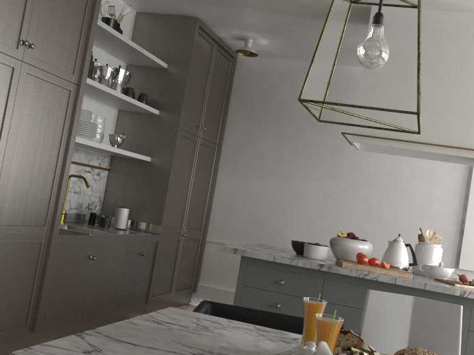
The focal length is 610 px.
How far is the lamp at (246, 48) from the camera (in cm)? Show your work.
Edge pixels: (235, 52), (256, 52)
Real span: about 17.4 cm
Apparent span = 256 - 235 = 21 px
Depth = focal length * real span / apparent span = 610 * 17.4 / 21 = 505.4 cm
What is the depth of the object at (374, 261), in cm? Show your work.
Edge pixels: (356, 256), (388, 268)
Real span: about 20.3 cm
Apparent span = sqrt((388 - 356)^2 + (268 - 256)^2) = 34 px
Depth = focal length * real span / apparent span = 610 * 20.3 / 34 = 364.2 cm
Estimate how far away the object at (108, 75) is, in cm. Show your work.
Edge pixels: (107, 63), (107, 86)
Real span: about 15.0 cm
Apparent span = 86 - 63 = 23 px
Depth = focal length * real span / apparent span = 610 * 15.0 / 23 = 397.8 cm
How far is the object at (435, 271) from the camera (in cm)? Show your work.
Edge pixels: (419, 267), (454, 269)
Real span: about 21.4 cm
Apparent span = sqrt((454 - 419)^2 + (269 - 267)^2) = 35 px
Depth = focal length * real span / apparent span = 610 * 21.4 / 35 = 373.0 cm
